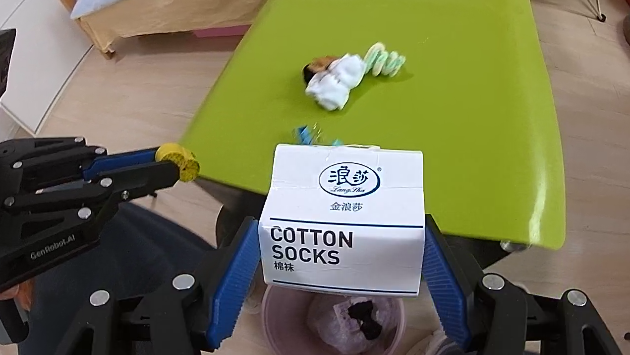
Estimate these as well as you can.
Operator: Along the viewing direction, how far away is the bin? Round it.
Robot: Roughly 38 cm from the viewpoint.
Operator: I'm curious how wide the white sock box is. Round it.
Robot: Something like 6 cm.
Operator: Using depth, how far is the white sock box located at (x=344, y=222) from the bin located at (x=287, y=351)? Round it.
Robot: Approximately 40 cm.
